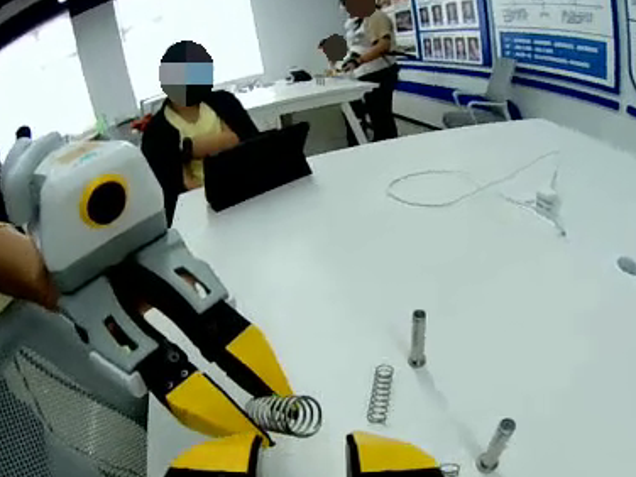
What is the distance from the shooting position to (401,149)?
0.84 meters

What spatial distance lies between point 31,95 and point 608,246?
582.1cm

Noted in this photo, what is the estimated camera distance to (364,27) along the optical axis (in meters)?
2.39

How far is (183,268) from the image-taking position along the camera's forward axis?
0.19 m

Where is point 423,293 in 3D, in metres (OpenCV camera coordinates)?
(0.118, 0.060, 0.381)

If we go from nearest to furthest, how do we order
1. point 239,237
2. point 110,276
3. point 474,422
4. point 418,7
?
point 110,276, point 474,422, point 239,237, point 418,7

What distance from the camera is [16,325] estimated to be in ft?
0.72

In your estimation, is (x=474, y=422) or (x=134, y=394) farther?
(x=474, y=422)

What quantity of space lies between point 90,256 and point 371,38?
2.78 m

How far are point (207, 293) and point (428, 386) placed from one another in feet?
0.67

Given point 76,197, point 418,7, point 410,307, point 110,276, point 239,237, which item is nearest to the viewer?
point 76,197

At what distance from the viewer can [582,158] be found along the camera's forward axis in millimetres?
683

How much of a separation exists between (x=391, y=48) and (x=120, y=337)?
2.86 m

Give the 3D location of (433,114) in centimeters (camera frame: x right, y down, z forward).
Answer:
(132.0, -143.4, 374.8)

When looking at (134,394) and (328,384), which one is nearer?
(134,394)

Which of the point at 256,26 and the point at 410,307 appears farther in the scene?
the point at 256,26

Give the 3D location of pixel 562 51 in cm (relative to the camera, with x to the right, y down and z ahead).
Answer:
(166.9, -131.9, 176.1)

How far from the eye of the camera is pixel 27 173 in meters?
0.13

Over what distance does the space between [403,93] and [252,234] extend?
4279 mm

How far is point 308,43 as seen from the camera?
4.46 meters

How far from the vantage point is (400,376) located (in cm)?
29.1

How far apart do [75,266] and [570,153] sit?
38.82 inches

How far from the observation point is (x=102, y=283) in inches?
6.48
